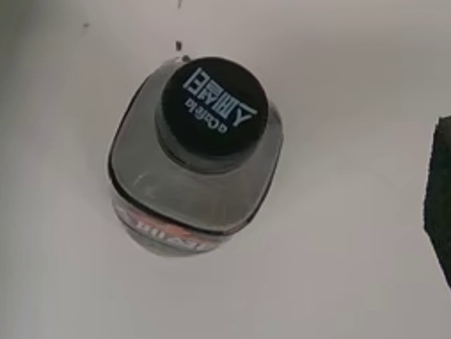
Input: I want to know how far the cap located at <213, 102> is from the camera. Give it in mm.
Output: The cap located at <213, 102> sits about 239 mm away.
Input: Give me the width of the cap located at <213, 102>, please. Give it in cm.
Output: Roughly 3.7 cm.
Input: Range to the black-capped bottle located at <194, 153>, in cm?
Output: Roughly 23.3 cm from the viewpoint.
